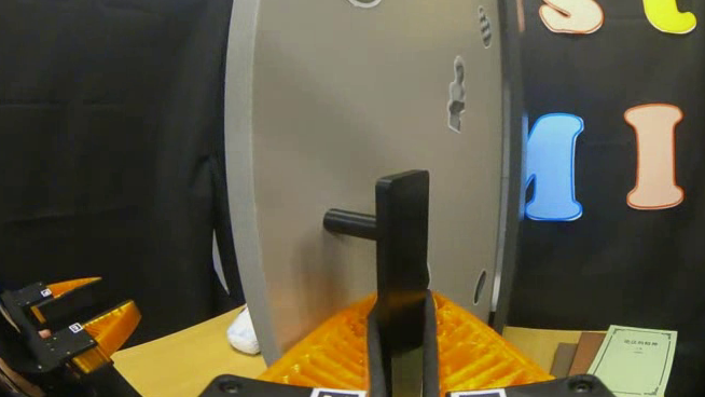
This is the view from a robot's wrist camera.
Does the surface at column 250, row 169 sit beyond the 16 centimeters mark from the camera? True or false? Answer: False.
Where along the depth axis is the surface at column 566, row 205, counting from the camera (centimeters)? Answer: It's about 71.4 centimeters away.
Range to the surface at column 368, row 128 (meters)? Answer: It's about 0.147 meters away.
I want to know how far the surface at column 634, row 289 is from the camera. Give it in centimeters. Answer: About 63.6 centimeters.
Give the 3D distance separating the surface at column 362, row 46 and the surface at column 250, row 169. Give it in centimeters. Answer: Best guess: 8.0 centimeters.
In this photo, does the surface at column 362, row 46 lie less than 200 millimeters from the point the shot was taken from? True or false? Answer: True.
